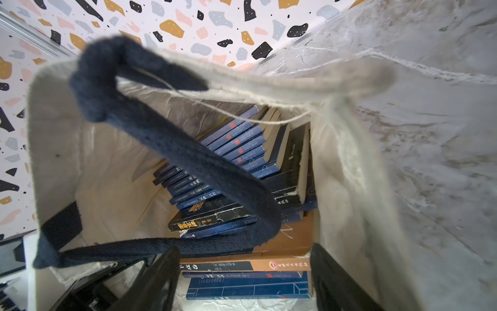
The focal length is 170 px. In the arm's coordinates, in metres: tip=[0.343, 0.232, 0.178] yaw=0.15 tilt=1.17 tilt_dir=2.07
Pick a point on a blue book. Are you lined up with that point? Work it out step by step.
Blue book: pixel (216, 287)
Where the gripper would land if lowered straight down: (305, 262)
Offset right in the image ≈ -0.138 m
Offset up in the image ≈ -0.022 m
Image right, in the arm's axes = (cos(yaw), sin(yaw)) = (cos(0.15), sin(0.15)) = (0.989, 0.149)
Image up, in the arm's axes = (-sin(yaw), cos(yaw)) = (-0.149, 0.989)
Move = offset right × image right + offset up × image up = -0.138 × (0.989, 0.149) + (-0.022) × (-0.149, 0.989) = (-0.133, -0.042) m
Target = tip + move = (0.343, 0.232) + (-0.133, -0.042) = (0.210, 0.190) m
Length of the move = √((-0.133)² + (-0.042)²) = 0.139 m
Lined up (within 0.02 m)? 0.139 ≥ 0.02, so no
